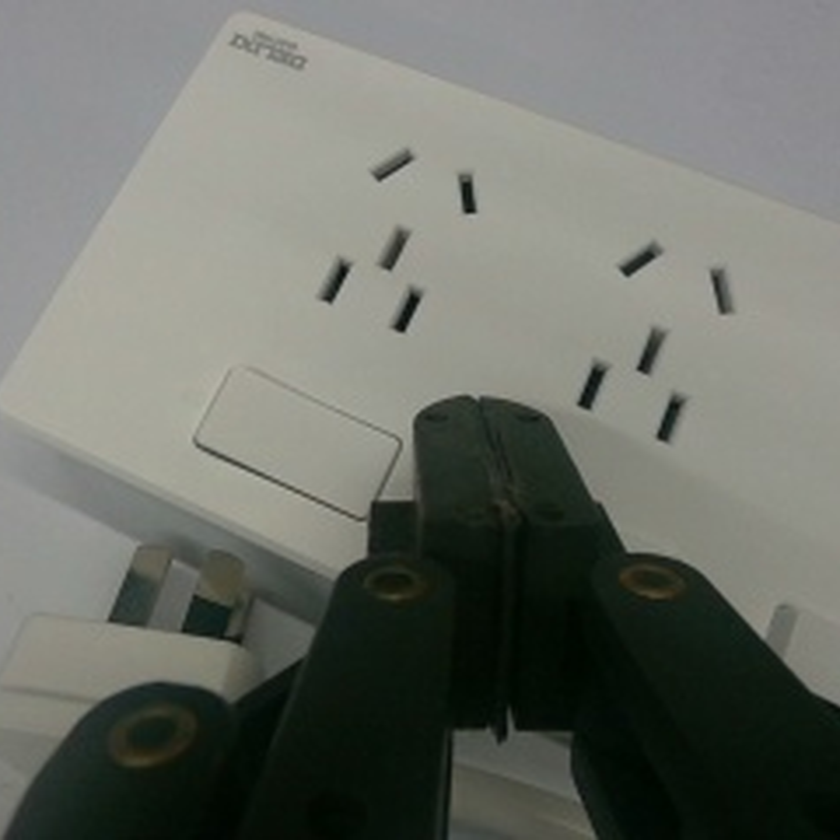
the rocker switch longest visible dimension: 3 cm
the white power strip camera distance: 12 cm
